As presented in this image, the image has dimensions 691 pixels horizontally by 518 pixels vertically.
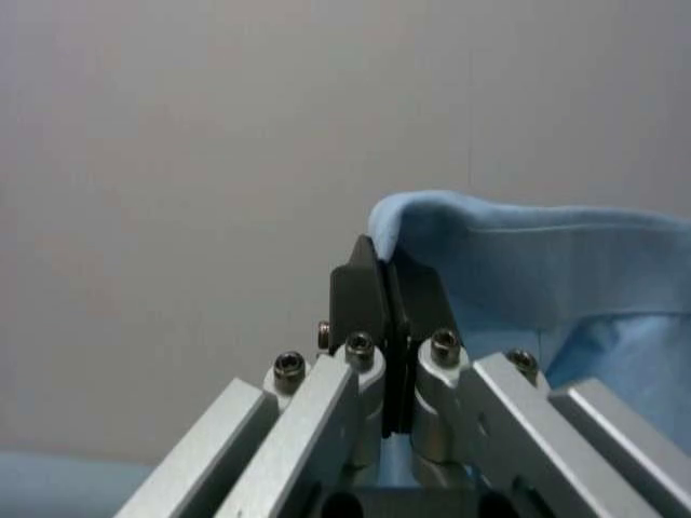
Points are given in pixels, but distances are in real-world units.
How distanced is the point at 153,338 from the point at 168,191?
248 millimetres

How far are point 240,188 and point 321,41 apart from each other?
29.8 cm

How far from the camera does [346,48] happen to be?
0.758 m

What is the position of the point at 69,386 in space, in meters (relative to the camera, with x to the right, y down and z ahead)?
(-0.626, 0.216, 0.792)

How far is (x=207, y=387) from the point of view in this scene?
0.758 metres

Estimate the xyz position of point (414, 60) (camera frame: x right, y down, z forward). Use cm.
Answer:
(15.3, -32.3, 75.0)

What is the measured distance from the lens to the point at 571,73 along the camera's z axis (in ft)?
2.404

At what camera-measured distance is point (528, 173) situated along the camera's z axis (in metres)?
0.731

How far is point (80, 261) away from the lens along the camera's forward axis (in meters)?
0.795

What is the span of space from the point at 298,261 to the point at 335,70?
321 millimetres

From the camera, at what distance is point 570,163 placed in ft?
2.375

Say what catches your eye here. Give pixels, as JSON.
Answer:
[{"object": "blue cloth", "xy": [519, 259]}]

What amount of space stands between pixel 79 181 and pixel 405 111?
29.59 inches

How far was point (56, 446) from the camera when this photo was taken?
794 millimetres

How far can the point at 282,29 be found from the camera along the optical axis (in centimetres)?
76.5
